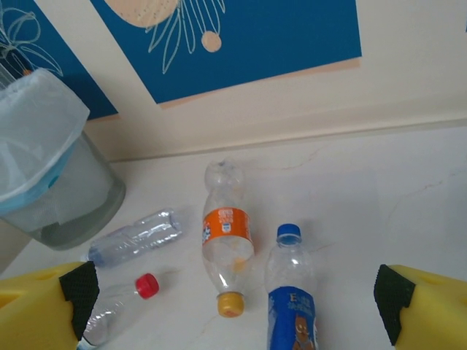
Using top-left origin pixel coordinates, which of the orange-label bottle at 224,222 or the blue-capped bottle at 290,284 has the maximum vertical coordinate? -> The blue-capped bottle
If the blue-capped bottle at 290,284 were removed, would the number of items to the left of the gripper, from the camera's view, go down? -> No
